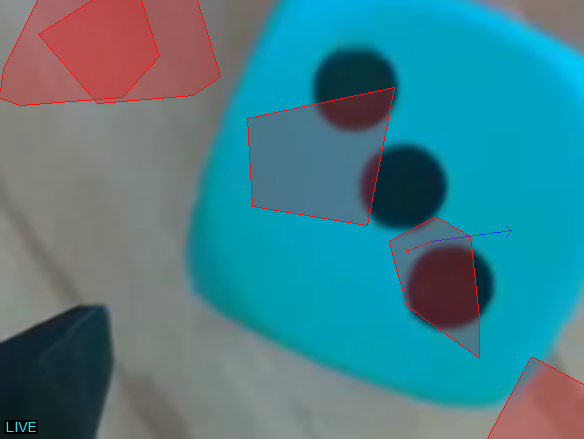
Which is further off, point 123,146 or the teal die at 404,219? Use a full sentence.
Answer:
Looking at point 123,146 and the teal die at 404,219, the one further back is point 123,146.
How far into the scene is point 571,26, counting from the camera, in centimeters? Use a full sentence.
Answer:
The z-distance from the camera to point 571,26 is 22.2 cm.
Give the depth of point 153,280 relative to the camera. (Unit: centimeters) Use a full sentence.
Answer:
Looking through the camera, point 153,280 is about 23.9 cm away.
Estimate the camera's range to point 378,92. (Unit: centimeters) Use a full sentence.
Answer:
The depth of point 378,92 is 15.1 cm.
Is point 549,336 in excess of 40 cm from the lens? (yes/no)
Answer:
no
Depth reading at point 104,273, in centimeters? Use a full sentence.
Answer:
From where the picture was taken, point 104,273 is about 24.1 cm away.
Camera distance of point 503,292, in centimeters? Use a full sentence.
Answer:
Along the camera's viewing axis, point 503,292 is 14.9 cm out.
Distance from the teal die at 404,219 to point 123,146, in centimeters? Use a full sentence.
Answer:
Measured in 3D, the distance from point 123,146 to the teal die at 404,219 is 11.7 cm.
